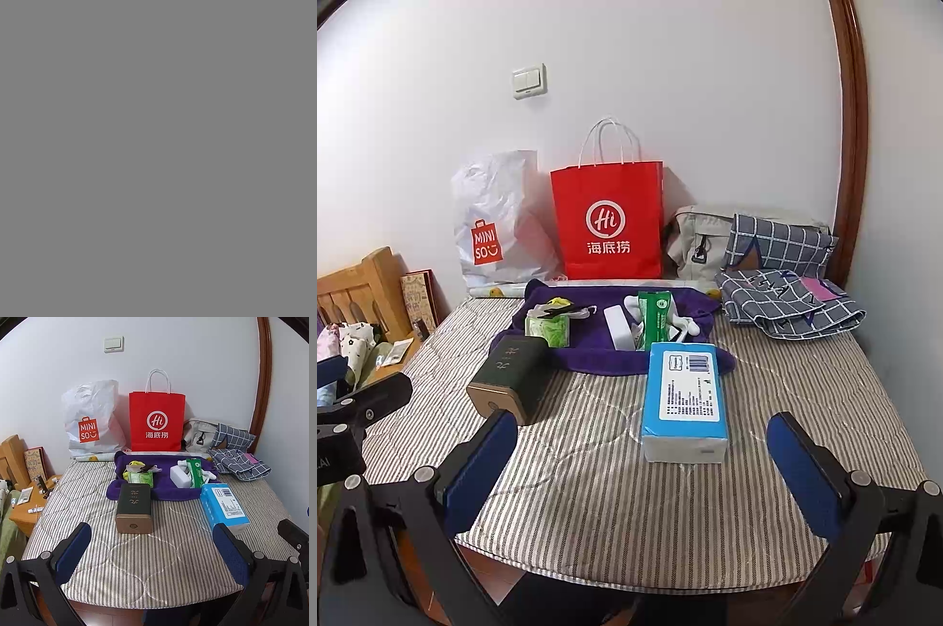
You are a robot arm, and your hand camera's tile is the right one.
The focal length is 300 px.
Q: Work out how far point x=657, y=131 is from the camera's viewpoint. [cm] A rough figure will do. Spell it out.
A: Sixty-one centimetres.
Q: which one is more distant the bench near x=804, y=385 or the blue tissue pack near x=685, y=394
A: The bench.
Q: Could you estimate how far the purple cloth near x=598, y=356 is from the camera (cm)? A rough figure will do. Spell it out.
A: Forty-three centimetres.
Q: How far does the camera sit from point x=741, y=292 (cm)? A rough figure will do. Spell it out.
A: Fifty centimetres.
